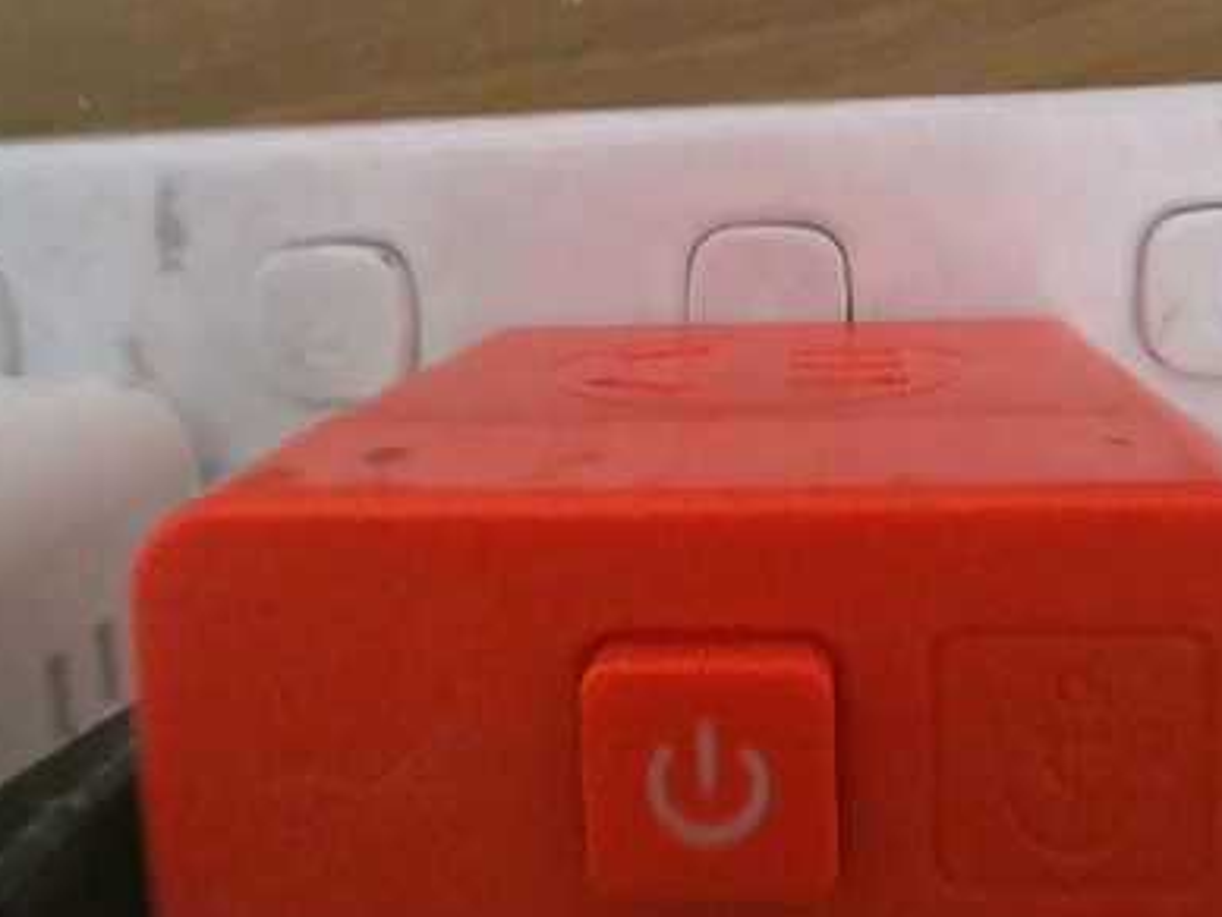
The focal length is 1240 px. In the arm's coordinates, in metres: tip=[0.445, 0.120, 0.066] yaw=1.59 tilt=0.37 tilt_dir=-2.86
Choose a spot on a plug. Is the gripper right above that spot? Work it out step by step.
Plug: at (785, 688)
Spot straight below the gripper: (745, 725)
Error right in the picture ≈ 0.005 m
Error up in the picture ≈ 0.019 m
Picture right, in the arm's axes = (cos(yaw), sin(yaw)) = (cos(1.59), sin(1.59)) = (-0.019, 1.000)
Picture up, in the arm's axes = (-sin(yaw), cos(yaw)) = (-1.000, -0.019)
Move = error right × picture right + error up × picture up = 0.005 × (-0.019, 1.000) + 0.019 × (-1.000, -0.019) = (-0.019, 0.005) m
Target = tip + move = (0.445, 0.120) + (-0.019, 0.005) = (0.426, 0.125) m
Distance to move = √((-0.019)² + 0.005²) = 0.01965 m
Lined up (within 0.02 m)? 0.01965 < 0.02, so yes
